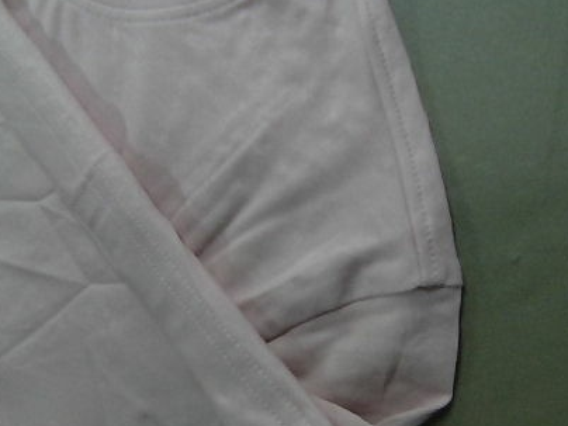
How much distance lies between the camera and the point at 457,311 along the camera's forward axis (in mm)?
196

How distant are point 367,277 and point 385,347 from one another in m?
0.023

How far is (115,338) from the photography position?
23.9 centimetres

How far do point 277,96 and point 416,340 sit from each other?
9.4cm

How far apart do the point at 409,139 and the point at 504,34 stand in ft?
0.140

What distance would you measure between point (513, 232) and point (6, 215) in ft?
0.628

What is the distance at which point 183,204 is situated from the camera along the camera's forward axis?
0.233 meters

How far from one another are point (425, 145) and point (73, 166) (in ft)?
0.428

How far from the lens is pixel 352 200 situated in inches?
8.30

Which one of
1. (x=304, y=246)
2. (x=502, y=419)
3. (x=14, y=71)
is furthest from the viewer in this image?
(x=14, y=71)

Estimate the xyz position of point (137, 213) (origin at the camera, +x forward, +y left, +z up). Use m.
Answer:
(0.235, 0.052, 0.000)

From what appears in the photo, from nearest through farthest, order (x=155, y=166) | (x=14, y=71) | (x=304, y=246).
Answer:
1. (x=304, y=246)
2. (x=155, y=166)
3. (x=14, y=71)

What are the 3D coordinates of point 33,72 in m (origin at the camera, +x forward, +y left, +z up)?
(0.258, 0.098, 0.055)

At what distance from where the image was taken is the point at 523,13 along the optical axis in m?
0.197

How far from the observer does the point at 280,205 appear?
22.0 cm

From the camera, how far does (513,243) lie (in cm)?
19.3

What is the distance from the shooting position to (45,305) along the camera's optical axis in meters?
0.252

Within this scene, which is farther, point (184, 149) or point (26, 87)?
point (26, 87)

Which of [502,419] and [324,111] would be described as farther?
[324,111]

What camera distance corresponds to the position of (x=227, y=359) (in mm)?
216

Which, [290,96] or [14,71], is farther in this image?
[14,71]

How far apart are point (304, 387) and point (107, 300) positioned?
0.082 meters

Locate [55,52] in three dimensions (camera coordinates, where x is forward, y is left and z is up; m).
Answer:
(0.260, 0.090, 0.063)
